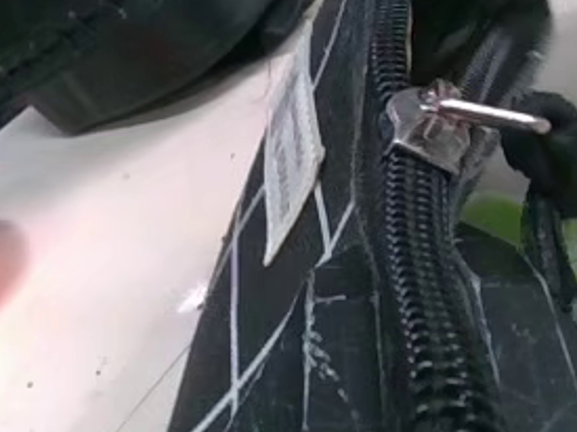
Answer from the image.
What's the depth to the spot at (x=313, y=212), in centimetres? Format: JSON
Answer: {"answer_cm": 12}
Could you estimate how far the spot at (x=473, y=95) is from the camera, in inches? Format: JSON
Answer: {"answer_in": 4}
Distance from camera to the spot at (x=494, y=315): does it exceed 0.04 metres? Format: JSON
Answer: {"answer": true}
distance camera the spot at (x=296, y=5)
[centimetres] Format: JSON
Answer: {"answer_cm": 40}
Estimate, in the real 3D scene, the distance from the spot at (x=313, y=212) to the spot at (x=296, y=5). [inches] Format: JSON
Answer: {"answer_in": 12}
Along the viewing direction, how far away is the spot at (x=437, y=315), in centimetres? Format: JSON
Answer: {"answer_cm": 7}
